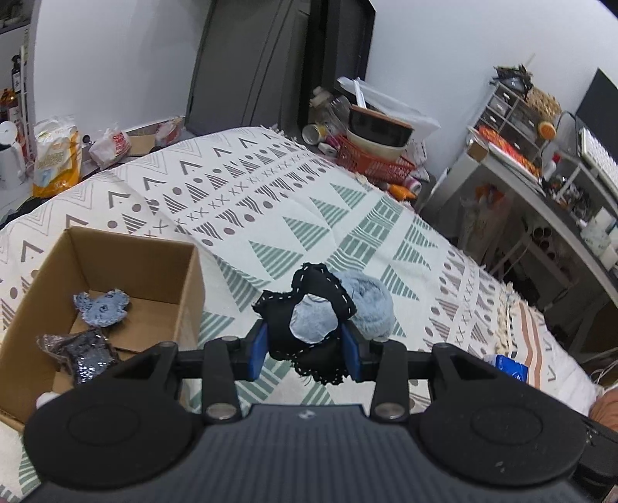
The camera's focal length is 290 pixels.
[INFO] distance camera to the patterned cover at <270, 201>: 48.0 centimeters
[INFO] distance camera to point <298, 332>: 13.9 centimeters
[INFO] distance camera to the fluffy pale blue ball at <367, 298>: 30.3 centimeters
